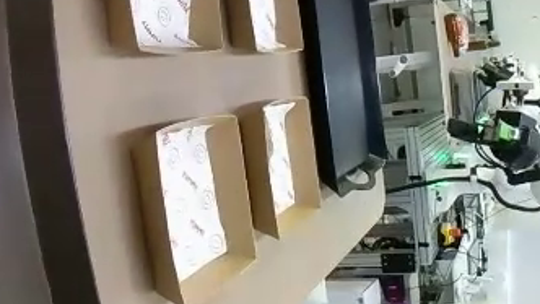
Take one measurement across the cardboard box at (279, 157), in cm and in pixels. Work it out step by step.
Real size ~ 14.6 cm
Edge pixels: (272, 102), (289, 228)
Size in pixels = sqrt((289 - 272)**2 + (228 - 102)**2) = 127 px
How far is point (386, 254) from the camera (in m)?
2.733
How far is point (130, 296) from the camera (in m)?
0.426
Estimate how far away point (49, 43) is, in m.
0.324
